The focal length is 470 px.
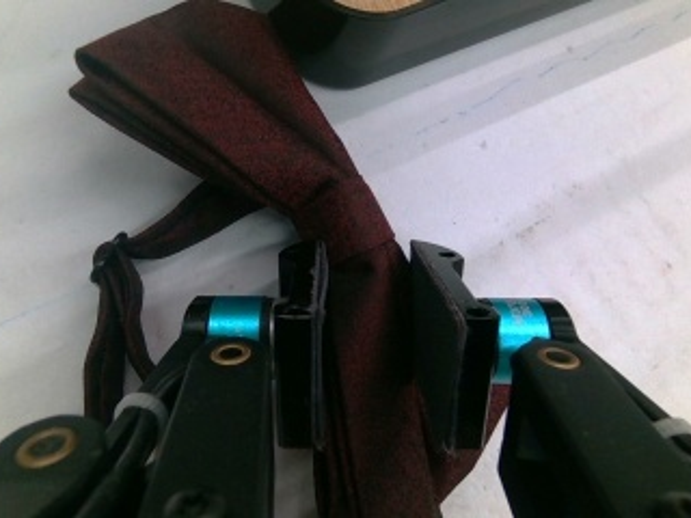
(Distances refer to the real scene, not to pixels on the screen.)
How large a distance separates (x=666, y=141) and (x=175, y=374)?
166 millimetres

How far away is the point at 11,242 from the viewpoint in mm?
101

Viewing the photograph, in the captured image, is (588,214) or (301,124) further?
(588,214)

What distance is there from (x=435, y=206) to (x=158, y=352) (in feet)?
0.26

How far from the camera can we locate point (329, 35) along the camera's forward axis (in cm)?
10.9

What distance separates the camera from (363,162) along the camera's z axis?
5.01 inches

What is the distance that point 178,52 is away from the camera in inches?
3.33

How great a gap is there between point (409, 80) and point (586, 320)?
0.277 feet

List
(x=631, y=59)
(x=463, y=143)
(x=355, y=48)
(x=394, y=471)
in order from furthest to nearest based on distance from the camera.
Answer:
(x=631, y=59)
(x=463, y=143)
(x=355, y=48)
(x=394, y=471)

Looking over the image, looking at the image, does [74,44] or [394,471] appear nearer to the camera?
[394,471]

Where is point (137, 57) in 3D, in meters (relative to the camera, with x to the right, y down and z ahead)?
(-0.038, -0.036, 0.082)

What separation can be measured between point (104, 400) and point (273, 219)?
0.175 feet

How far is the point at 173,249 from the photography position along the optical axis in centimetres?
10.7

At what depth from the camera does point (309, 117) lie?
0.09 m

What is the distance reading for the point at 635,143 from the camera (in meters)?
0.15

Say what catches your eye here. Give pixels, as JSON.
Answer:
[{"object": "dark red bow tie", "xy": [242, 119]}]

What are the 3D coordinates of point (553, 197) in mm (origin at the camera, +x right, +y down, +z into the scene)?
(61, -18, 140)

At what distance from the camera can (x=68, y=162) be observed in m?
0.11
